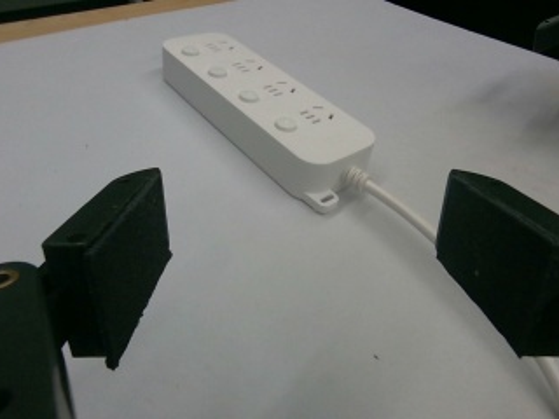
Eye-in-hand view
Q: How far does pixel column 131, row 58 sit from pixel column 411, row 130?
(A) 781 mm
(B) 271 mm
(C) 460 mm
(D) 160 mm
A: B
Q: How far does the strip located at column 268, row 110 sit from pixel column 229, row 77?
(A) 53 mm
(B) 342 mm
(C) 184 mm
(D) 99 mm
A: A
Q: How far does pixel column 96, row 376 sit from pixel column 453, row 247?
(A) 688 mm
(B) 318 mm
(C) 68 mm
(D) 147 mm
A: D
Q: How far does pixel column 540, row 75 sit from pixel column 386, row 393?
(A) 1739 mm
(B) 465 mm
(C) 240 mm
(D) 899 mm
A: B
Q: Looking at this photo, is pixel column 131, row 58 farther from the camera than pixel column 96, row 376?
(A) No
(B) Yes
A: B
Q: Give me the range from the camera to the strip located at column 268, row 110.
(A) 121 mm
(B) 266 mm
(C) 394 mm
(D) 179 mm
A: B
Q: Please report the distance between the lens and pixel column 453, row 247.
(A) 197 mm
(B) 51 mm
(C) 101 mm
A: C
